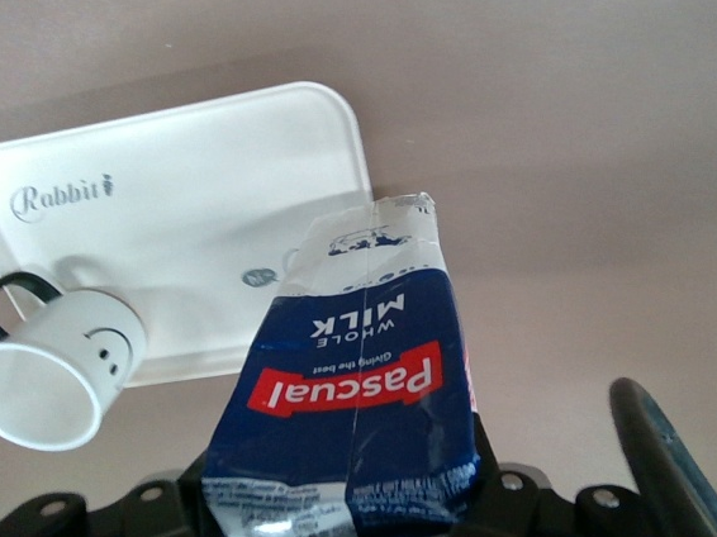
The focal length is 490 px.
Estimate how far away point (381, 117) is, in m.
0.336
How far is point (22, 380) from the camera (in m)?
0.365
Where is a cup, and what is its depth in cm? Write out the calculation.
Position in the image: (52, 374)
Edge pixels: (28, 446), (69, 291)
Size in pixels = √((69 − 28)² + (446 − 291)²) = 160 px
Physical size ≈ 11.5 cm
Distance from the camera = focal length × physical size / size in pixels = 490 × 11.5 / 160 = 35.2 cm
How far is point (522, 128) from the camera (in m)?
0.337
